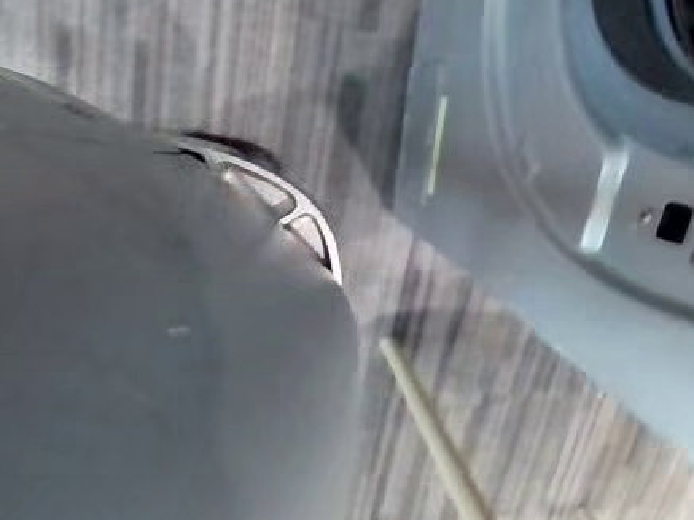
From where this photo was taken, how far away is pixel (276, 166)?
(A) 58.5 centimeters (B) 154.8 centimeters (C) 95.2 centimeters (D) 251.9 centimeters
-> (A)
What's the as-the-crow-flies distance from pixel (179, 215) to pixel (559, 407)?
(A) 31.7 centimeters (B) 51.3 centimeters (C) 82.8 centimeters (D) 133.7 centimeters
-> (C)
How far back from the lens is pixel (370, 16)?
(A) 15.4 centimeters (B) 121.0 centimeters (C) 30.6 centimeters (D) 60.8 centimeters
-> (D)
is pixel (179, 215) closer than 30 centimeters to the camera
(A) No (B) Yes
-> (B)
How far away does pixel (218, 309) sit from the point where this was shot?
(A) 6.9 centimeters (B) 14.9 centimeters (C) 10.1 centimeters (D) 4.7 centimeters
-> (B)
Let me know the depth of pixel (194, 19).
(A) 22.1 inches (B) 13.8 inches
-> (A)
